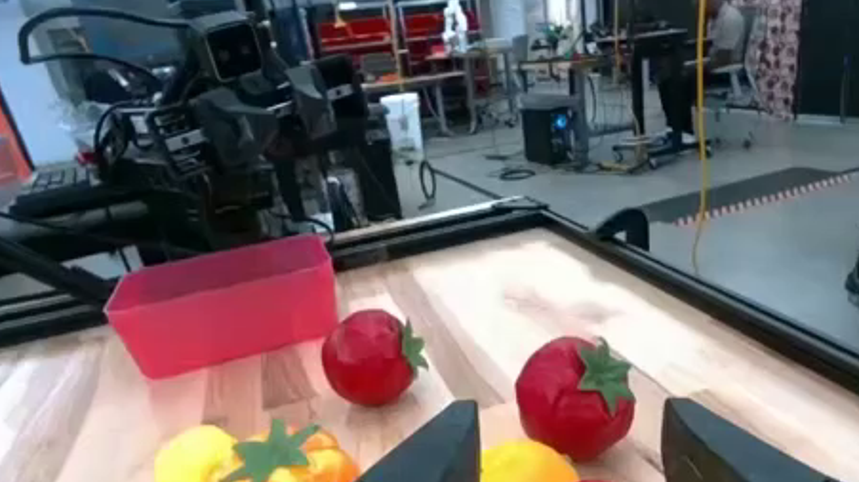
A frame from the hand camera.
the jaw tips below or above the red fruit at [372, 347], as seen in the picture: below
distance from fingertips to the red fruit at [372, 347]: 31.9 centimetres
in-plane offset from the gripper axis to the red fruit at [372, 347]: 10.4 centimetres left, 10.2 centimetres down
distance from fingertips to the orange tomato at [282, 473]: 21.1 centimetres
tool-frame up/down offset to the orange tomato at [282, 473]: 10.6 centimetres down
